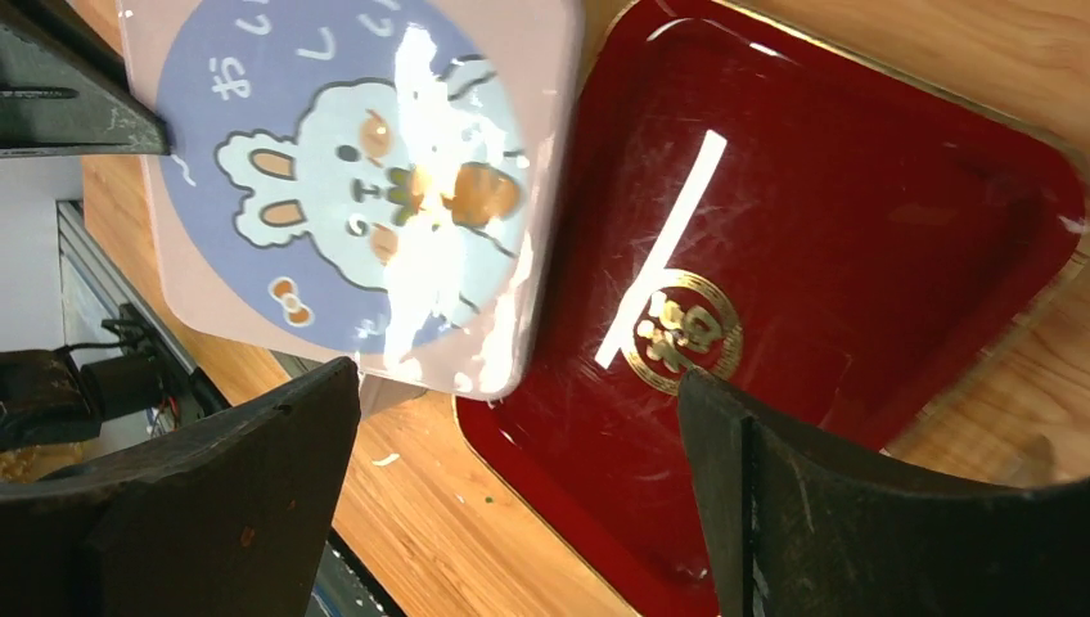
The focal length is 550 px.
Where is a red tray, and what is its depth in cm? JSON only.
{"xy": [823, 225], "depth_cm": 19.6}
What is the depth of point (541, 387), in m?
0.29
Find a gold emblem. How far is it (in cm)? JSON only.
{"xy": [687, 333], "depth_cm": 23.4}
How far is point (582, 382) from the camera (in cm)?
27.1
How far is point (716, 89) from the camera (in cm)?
20.8
